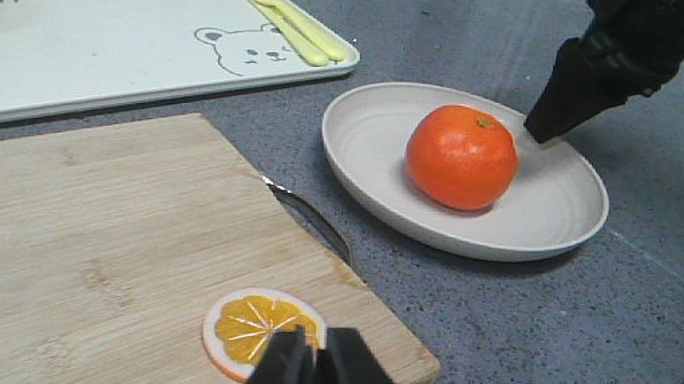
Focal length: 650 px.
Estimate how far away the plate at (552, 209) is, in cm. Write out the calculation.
Physical span: about 19.3 cm
Edges: (323, 118), (598, 228)
Span in pixels = sqrt((598 - 323)^2 + (228 - 118)^2) = 296 px
Depth = focal length * physical span / span in pixels = 650 * 19.3 / 296 = 42.4 cm
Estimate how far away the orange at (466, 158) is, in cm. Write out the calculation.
Physical span: about 7.0 cm
Edges: (413, 132), (511, 181)
Span in pixels = sqrt((511 - 413)^2 + (181 - 132)^2) = 110 px
Depth = focal length * physical span / span in pixels = 650 * 7.0 / 110 = 41.4 cm
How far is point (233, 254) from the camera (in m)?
0.338
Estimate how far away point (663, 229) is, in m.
0.481
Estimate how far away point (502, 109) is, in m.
0.523
